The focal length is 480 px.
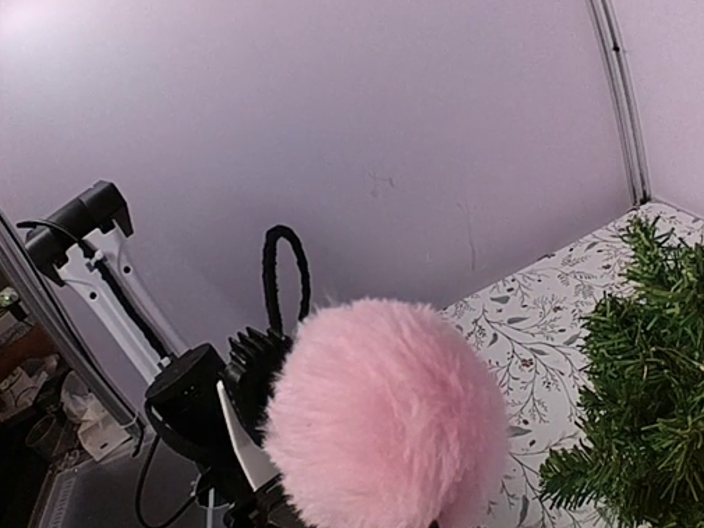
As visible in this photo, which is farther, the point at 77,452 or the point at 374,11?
the point at 77,452

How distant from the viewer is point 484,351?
60.8 cm

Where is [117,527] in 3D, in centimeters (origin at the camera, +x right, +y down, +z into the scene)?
(-36.2, 39.0, 58.3)

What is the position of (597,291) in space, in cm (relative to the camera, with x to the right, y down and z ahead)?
(34.0, 3.7, 59.9)

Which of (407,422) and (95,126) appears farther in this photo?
(95,126)

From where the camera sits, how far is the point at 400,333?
0.08 metres

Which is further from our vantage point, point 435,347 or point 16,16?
point 16,16

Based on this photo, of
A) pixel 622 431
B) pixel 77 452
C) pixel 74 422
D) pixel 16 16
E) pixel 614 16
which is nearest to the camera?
pixel 622 431

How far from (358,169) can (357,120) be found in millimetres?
73

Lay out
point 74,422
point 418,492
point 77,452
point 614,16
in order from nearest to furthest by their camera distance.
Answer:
point 418,492
point 614,16
point 74,422
point 77,452

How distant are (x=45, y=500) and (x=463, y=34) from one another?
1098mm

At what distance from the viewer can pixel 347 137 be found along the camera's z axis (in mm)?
670

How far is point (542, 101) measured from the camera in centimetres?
69.6

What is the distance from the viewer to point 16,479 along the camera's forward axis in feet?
2.68

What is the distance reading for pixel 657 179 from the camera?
2.356 ft

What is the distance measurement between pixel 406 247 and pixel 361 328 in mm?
671

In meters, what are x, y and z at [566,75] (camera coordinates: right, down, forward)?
(0.347, -0.314, 0.685)

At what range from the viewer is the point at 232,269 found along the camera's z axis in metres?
0.71

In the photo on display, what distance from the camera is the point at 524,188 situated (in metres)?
0.75

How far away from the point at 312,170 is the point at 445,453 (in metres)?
0.63

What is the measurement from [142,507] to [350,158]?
0.61 m

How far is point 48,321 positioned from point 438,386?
77.6cm

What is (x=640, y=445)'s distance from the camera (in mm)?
196
